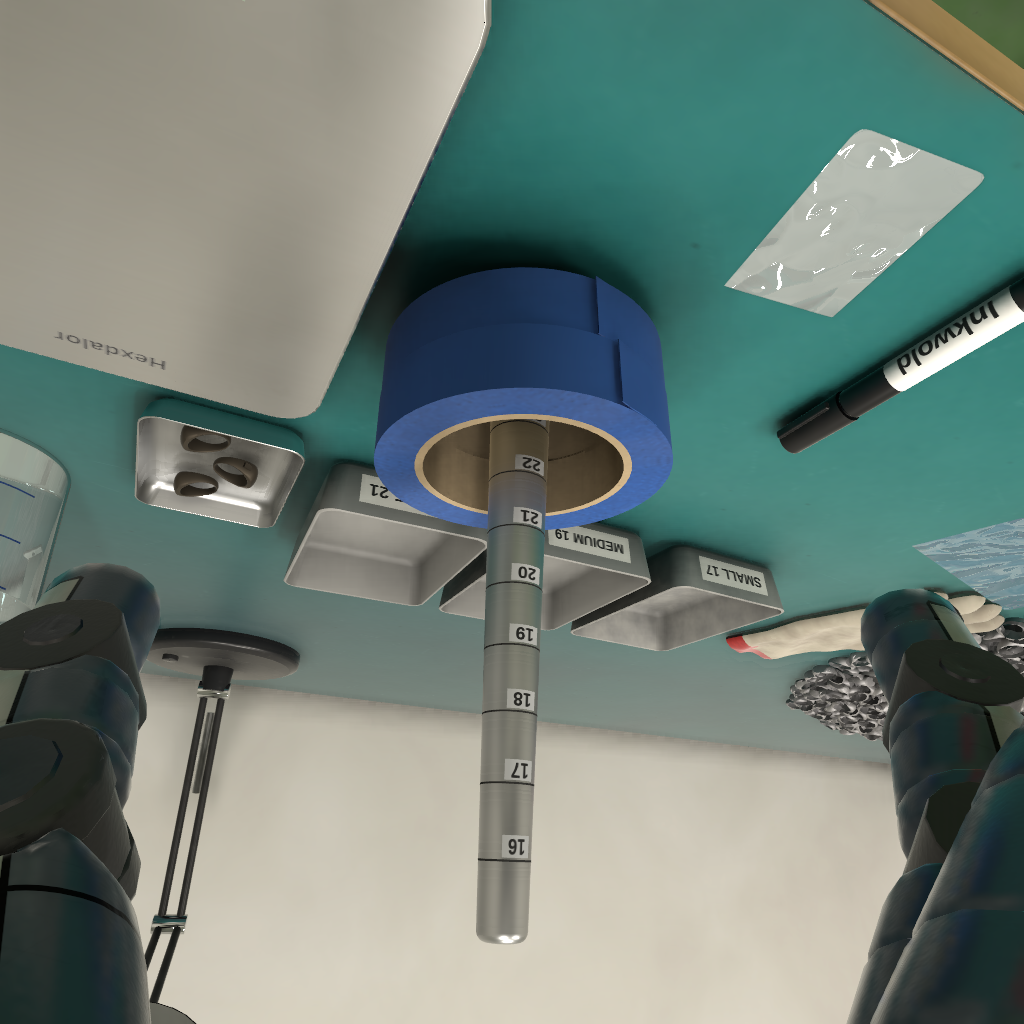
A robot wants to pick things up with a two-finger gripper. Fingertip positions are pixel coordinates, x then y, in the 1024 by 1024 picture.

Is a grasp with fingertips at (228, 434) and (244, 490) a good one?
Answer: No

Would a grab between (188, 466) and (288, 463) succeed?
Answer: No

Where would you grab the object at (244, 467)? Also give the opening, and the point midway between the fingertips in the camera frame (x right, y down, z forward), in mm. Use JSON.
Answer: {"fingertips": [[200, 456], [270, 472]], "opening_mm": 38, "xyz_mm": [-156, -27, 403]}

